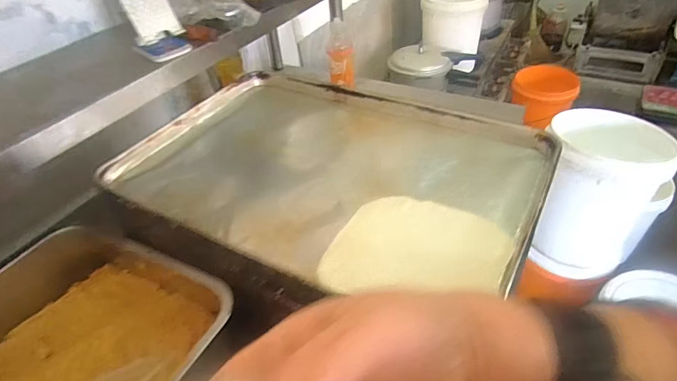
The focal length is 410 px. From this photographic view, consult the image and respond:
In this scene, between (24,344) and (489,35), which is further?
(489,35)

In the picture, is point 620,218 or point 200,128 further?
point 620,218

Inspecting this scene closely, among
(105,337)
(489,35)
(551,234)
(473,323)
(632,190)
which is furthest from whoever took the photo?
(489,35)

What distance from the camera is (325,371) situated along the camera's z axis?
14.2cm

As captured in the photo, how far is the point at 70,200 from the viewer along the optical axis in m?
0.89

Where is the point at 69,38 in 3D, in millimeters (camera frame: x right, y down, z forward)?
(-544, -308, 854)

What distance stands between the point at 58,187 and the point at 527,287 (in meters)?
1.23

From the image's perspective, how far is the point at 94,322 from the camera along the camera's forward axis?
57.8cm

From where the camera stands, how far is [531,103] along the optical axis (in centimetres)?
199.1

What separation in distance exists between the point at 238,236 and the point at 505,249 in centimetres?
33.1

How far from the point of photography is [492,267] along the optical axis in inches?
18.07

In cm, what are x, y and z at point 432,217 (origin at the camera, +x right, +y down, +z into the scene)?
(12.1, 3.4, 52.3)

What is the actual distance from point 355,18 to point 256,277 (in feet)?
5.39

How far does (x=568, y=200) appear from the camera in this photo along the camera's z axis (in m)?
1.10

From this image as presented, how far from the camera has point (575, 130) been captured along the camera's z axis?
1.06 meters

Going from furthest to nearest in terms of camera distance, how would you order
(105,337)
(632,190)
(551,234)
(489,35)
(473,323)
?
(489,35), (551,234), (632,190), (105,337), (473,323)

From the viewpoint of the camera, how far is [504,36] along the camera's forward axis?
2360 millimetres

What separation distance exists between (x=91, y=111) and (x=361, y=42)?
1.54 metres

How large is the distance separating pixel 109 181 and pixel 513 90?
1.93m

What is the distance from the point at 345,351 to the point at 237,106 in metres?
0.71

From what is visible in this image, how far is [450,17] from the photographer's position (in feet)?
6.25

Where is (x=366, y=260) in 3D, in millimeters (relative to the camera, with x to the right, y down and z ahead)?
(33, 81, 477)

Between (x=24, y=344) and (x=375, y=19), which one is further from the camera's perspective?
(x=375, y=19)
